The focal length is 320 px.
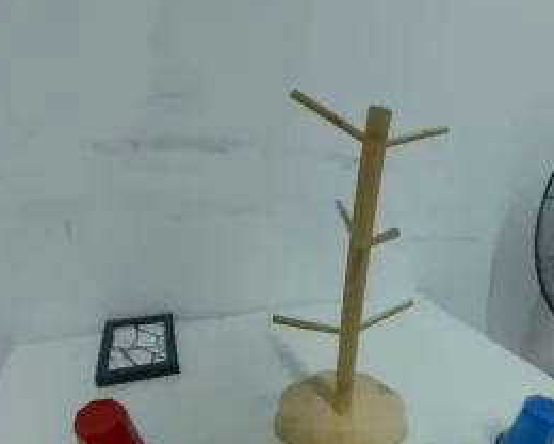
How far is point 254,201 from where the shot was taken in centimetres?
58.4

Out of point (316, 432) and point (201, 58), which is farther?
point (201, 58)

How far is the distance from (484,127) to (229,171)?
596 millimetres

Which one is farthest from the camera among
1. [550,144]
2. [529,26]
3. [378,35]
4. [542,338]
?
[542,338]

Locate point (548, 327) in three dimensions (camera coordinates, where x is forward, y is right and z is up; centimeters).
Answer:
(102.3, 117.7, -44.4)

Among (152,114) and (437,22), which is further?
(437,22)

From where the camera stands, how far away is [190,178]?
55.0 cm

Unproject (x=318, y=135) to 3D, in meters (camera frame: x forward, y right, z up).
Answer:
(0.589, 0.067, 0.153)

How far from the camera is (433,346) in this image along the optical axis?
0.482 m

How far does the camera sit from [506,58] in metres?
0.653

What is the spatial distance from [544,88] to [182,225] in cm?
98.2

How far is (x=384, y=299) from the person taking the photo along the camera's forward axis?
26.53 inches

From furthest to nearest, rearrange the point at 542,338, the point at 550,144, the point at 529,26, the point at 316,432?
the point at 542,338 > the point at 550,144 > the point at 529,26 > the point at 316,432

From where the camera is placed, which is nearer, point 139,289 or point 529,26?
point 139,289

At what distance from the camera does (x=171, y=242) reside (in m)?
0.561

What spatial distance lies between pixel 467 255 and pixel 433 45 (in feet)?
1.741

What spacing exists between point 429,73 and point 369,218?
0.497 metres

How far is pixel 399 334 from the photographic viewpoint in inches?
20.77

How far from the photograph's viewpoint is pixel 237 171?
1.863 ft

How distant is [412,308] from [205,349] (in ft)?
1.372

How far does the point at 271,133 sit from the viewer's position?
1.863 ft

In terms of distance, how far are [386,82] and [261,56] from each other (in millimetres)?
235

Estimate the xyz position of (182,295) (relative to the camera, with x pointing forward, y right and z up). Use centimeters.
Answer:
(58.0, -16.5, -11.9)
